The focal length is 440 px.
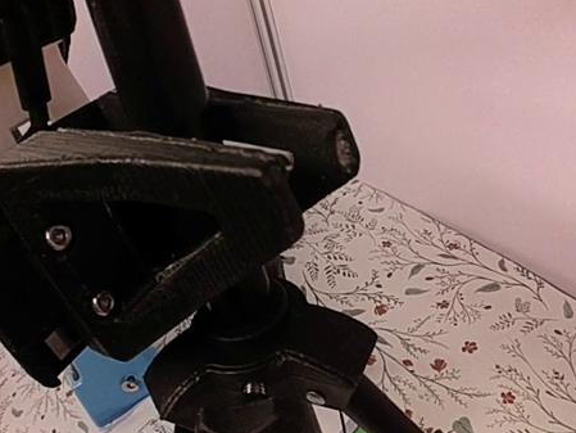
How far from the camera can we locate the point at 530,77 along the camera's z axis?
381mm

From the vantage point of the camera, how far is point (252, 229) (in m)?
0.08

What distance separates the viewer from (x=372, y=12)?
53.7 cm

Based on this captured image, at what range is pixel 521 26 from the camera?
1.185 ft

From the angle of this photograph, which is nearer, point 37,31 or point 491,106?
point 37,31

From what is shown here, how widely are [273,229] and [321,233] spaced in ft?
1.93

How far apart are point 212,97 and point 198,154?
30mm

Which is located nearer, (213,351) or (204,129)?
(204,129)

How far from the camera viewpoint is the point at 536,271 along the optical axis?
0.48 m

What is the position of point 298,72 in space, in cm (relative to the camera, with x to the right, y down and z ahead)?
(1.8, -26.7, 78.4)

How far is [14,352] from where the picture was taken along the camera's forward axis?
0.11m

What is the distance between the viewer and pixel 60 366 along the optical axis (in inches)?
4.77

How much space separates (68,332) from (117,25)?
0.09 meters

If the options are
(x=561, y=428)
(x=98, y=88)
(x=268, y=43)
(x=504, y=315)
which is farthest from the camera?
(x=268, y=43)

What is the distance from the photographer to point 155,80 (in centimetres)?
8.2

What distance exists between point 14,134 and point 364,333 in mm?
124

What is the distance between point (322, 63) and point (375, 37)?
15.3cm

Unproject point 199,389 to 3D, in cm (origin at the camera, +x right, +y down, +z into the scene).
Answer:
(-2.4, 4.6, 11.0)

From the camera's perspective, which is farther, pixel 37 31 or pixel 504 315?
pixel 504 315

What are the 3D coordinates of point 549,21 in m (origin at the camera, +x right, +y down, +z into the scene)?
(0.243, -0.186, 0.331)

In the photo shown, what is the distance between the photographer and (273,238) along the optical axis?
0.252 ft

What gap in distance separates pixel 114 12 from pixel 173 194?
0.04m

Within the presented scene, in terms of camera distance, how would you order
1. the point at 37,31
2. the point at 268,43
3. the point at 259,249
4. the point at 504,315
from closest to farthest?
the point at 259,249 < the point at 37,31 < the point at 504,315 < the point at 268,43
